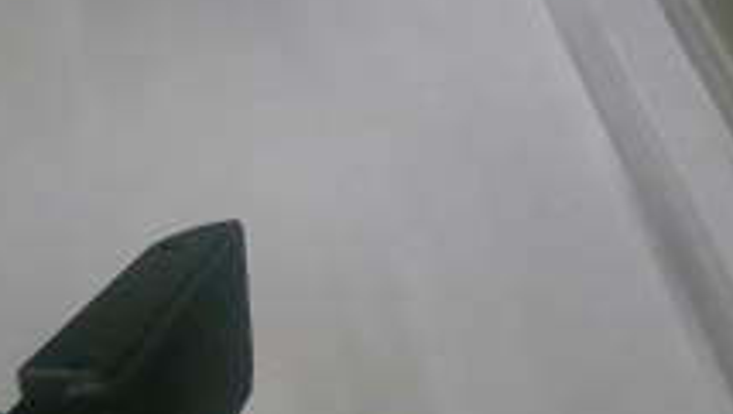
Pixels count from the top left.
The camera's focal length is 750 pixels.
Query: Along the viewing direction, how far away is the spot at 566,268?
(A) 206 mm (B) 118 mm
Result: (A)
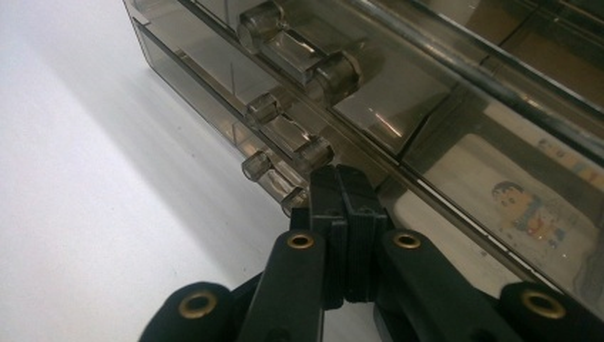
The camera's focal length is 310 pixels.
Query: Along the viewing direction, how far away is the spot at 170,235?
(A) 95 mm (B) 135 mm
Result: (B)
